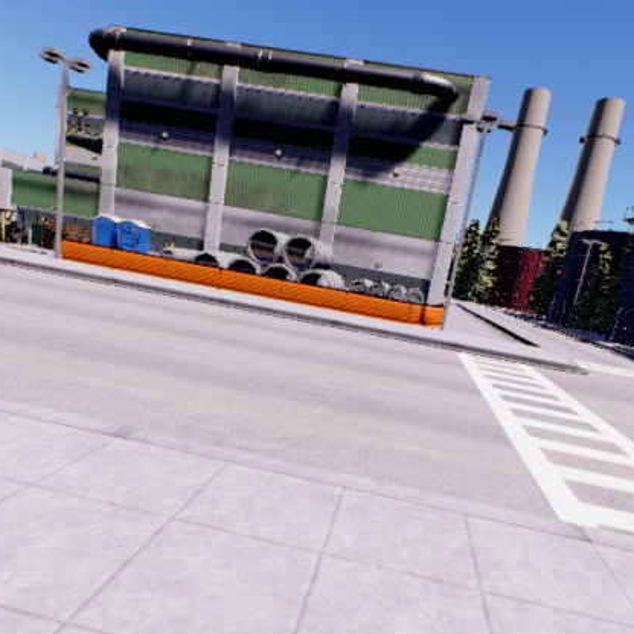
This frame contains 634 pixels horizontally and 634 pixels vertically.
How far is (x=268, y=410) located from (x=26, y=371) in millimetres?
3903

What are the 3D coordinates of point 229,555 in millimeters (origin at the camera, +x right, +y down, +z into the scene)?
(-645, 1772, 3463)

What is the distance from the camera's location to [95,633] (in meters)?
2.59

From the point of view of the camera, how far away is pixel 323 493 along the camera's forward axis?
468 cm

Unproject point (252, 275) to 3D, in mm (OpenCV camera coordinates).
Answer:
(-3247, -2007, 25782)

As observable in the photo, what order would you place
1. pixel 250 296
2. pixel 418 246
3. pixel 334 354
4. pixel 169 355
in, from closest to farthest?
1. pixel 169 355
2. pixel 334 354
3. pixel 250 296
4. pixel 418 246

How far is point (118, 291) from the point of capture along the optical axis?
20.1m

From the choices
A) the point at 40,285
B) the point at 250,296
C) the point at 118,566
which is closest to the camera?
the point at 118,566

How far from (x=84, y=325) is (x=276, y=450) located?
816 cm

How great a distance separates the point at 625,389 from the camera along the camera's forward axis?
1671cm

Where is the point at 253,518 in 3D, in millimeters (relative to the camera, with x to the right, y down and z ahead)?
(-534, 1732, 4019)

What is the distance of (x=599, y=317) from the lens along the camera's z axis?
5596cm

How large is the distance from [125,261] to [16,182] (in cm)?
1755

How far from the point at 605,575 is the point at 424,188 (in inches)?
1224

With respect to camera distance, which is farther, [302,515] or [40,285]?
[40,285]

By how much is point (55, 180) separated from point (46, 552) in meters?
39.9

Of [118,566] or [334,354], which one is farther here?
[334,354]

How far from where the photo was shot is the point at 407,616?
9.97ft

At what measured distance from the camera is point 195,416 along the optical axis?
23.3 feet

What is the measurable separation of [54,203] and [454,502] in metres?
40.0

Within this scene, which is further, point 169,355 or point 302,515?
point 169,355

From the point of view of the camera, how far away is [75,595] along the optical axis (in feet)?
9.42

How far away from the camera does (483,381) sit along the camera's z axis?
13.7m
